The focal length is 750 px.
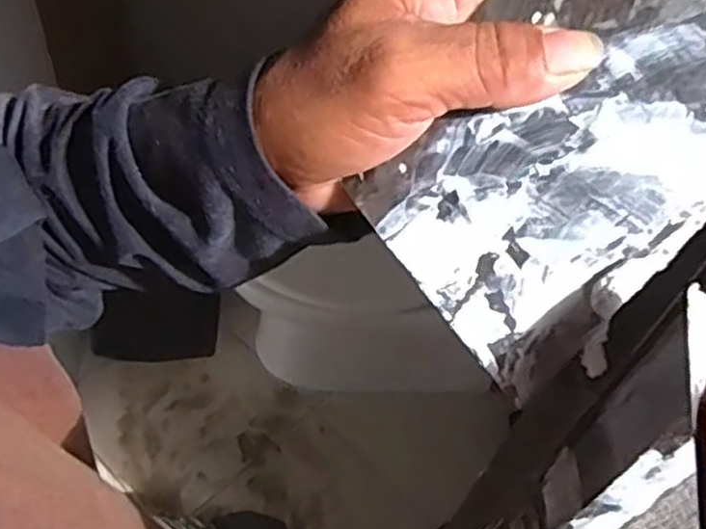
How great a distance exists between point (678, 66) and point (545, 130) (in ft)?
0.14

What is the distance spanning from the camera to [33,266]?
0.35m

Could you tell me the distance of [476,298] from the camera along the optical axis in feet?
0.84

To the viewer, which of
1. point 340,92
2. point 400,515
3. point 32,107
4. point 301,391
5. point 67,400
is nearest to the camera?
point 340,92

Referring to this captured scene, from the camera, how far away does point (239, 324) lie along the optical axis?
1.89 metres

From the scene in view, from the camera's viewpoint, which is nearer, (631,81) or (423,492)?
(631,81)

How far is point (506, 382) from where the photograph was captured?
257mm

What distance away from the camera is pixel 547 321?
252mm

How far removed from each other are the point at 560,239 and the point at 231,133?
0.11 meters

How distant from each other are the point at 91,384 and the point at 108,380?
42 millimetres

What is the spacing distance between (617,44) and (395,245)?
94 mm

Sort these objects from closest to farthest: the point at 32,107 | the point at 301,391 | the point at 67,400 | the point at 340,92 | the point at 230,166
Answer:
1. the point at 340,92
2. the point at 230,166
3. the point at 32,107
4. the point at 67,400
5. the point at 301,391

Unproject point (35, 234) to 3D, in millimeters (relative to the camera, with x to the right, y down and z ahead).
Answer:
(-145, -14, 335)

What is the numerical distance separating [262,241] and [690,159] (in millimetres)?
153

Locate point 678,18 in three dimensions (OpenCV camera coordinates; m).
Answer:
(0.099, -0.075, 0.235)

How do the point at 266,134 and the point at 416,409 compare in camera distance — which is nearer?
the point at 266,134

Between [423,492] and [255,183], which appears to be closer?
[255,183]

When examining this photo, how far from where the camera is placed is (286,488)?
5.658 ft

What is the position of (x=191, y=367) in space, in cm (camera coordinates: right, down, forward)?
(-40.6, 25.8, 187.3)

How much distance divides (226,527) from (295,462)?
0.771 feet

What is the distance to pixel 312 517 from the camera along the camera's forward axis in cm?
167.4

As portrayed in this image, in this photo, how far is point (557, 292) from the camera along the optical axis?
250 mm

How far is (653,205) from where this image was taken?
0.793 ft
